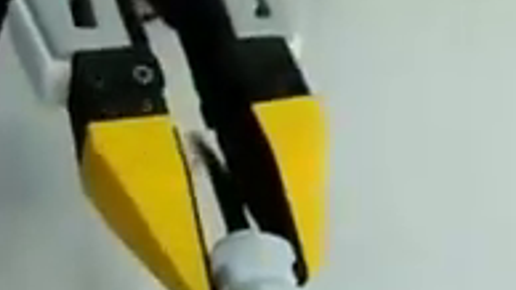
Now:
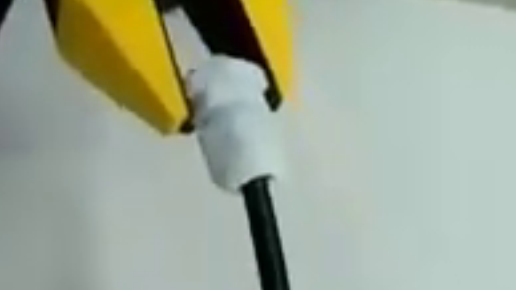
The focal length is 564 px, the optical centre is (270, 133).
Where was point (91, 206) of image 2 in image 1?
hidden
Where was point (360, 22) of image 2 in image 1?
[339, 17]
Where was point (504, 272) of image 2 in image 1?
[492, 242]
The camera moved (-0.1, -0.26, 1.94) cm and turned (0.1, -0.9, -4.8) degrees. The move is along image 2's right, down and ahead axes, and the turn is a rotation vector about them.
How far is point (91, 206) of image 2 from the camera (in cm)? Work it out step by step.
In image 1: hidden, so can't triangulate
Estimated depth ~ 29.3 cm
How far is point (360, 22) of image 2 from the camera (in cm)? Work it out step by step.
In image 1: (339, 17)
Lens distortion: small
Corrected for the turn = (339, 17) rotated by (-0.1, 0.9, 4.8) degrees = (357, 24)
Disparity in x = 357 - 360 = -3 px, too small to triangulate
Estimated depth ~ 54.2 cm
